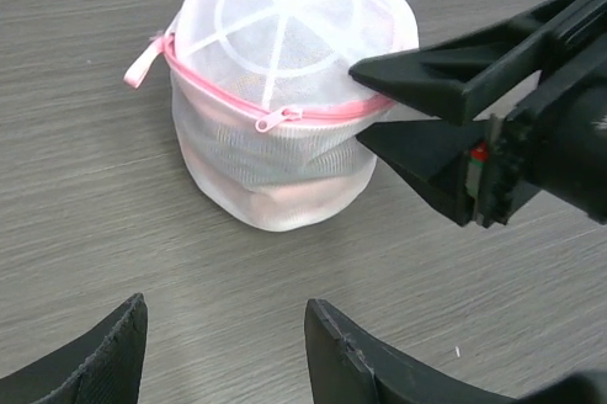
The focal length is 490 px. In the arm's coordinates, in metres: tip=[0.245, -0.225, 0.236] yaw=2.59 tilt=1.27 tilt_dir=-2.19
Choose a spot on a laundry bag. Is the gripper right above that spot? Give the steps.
Laundry bag: pixel (269, 32)
Where the gripper would land: (166, 386)
Gap right in the image: about 0.038 m
Gap up in the image: about 0.192 m
Image right, in the arm's axes = (cos(yaw), sin(yaw)) = (cos(2.59), sin(2.59)) = (-0.852, 0.524)
Image up, in the arm's axes = (-sin(yaw), cos(yaw)) = (-0.524, -0.852)
Move = gap right * image right + gap up * image up = 0.038 * (-0.852, 0.524) + 0.192 * (-0.524, -0.852) = (-0.133, -0.144) m
Goal = tip + move = (0.245, -0.225) + (-0.133, -0.144) = (0.112, -0.369) m
Distance to move = sqrt((-0.133)^2 + (-0.144)^2) = 0.196 m
Lined up (within 0.02 m)? 0.196 >= 0.02, so no
